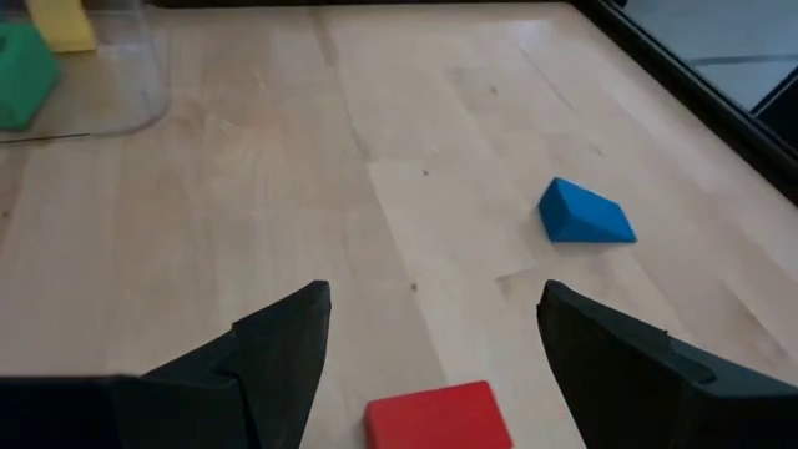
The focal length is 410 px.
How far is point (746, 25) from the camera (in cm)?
253.9
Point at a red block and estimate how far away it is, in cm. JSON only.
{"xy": [439, 418], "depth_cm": 16.1}
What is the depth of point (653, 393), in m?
0.066
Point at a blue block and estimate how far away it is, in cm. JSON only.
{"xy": [586, 213], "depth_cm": 23.3}
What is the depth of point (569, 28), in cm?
42.1
